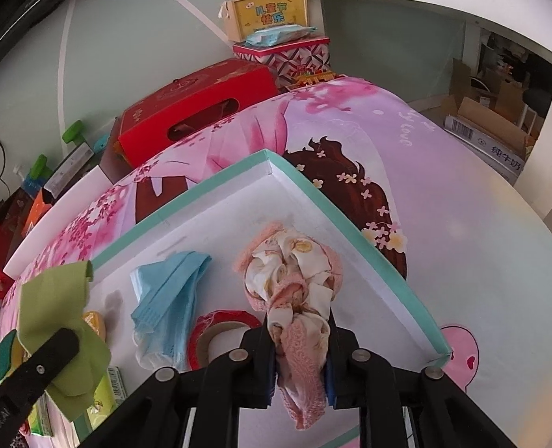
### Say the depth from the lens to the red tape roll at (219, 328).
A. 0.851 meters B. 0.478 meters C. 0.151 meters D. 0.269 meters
C

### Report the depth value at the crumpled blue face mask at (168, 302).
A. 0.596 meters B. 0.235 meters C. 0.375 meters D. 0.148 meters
D

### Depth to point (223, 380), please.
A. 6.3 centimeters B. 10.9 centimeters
A

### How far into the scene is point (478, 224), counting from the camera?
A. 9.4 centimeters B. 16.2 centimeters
B

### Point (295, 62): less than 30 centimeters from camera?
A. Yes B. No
B

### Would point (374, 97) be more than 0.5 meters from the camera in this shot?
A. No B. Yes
A

